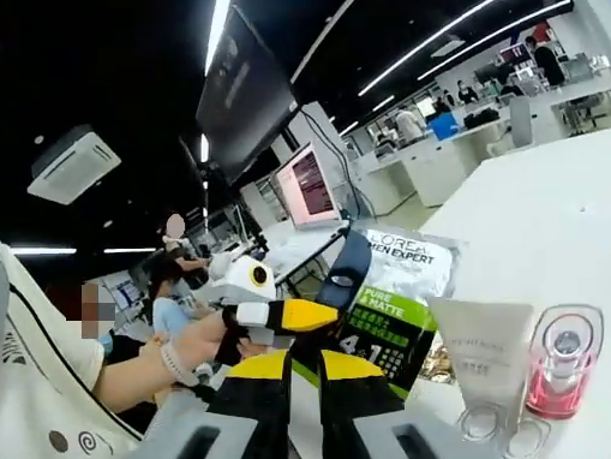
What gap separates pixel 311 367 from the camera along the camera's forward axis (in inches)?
7.49

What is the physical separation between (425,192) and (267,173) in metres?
3.275

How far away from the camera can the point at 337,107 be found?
509.5 cm

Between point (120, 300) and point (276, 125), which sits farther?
point (120, 300)

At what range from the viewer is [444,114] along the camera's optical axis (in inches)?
89.71

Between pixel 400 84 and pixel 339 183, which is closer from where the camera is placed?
pixel 339 183

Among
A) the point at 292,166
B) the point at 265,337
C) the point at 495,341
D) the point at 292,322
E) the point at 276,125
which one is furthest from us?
the point at 292,166

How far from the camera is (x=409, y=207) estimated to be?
11.001 ft

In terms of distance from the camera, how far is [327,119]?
4699mm

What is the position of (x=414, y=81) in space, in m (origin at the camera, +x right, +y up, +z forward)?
(2.355, 3.240, 4.469)

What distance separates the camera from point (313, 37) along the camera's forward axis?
265.2 centimetres

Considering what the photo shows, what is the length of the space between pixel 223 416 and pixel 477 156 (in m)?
3.023

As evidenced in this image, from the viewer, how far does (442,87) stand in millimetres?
4117

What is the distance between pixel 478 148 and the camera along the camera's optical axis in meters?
2.216

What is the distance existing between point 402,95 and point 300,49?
2916 millimetres

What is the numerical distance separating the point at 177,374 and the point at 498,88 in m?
5.181

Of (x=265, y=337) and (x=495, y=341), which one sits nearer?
(x=495, y=341)

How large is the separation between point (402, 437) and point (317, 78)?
475.2 cm

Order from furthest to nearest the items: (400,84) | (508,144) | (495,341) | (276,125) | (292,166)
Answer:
(400,84) → (508,144) → (292,166) → (276,125) → (495,341)

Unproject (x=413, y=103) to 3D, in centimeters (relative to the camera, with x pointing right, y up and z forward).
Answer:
(230.2, 270.8, 462.3)

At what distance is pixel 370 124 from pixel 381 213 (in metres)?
2.601

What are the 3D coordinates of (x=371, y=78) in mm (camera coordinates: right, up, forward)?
(1366, 3150, 4502)

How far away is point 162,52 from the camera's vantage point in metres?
1.566
